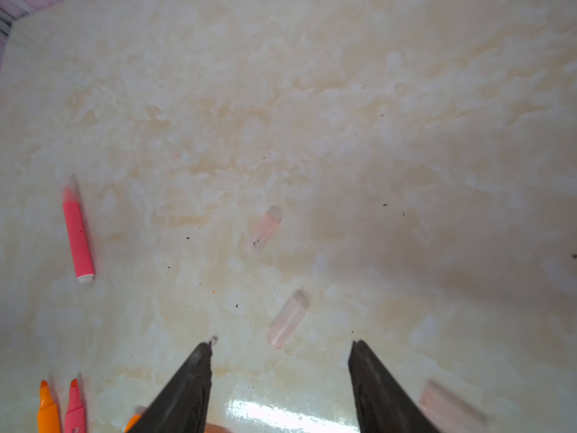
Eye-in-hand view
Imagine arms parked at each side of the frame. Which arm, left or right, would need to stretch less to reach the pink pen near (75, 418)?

left

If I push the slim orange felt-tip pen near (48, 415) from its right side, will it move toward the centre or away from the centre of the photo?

away from the centre

